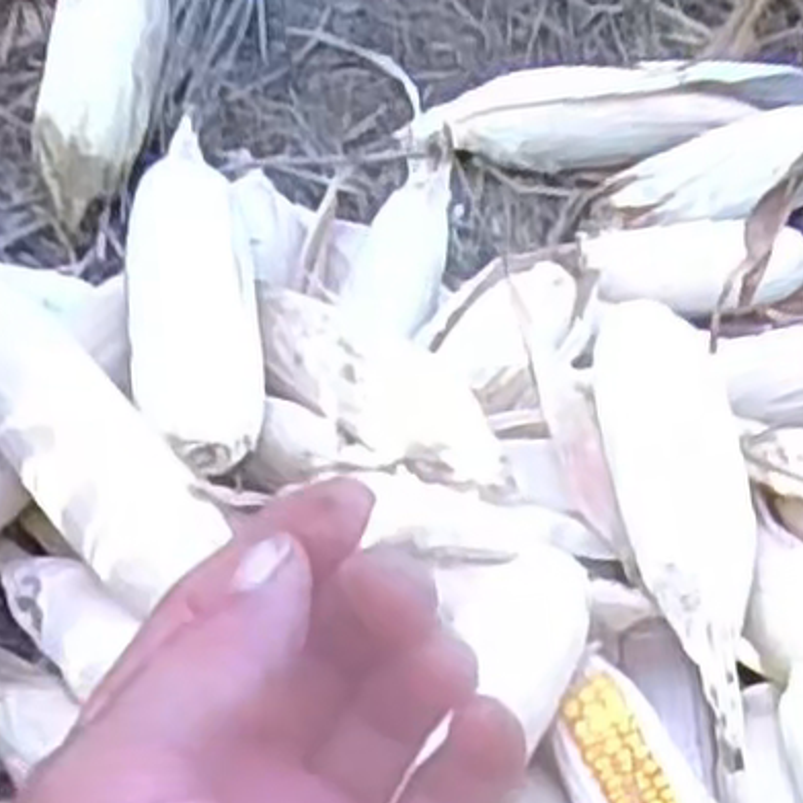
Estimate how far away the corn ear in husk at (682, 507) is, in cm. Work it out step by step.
Opposite edges: (641, 301), (738, 766)
True size: about 23.9 cm
Size in pixels = sqrt((738 - 641)^2 + (766 - 301)^2) = 475 px
Focal length: about 1430 px
Distance from the camera = focal length * true size / size in pixels = 1430 * 23.9 / 475 = 72.0 cm
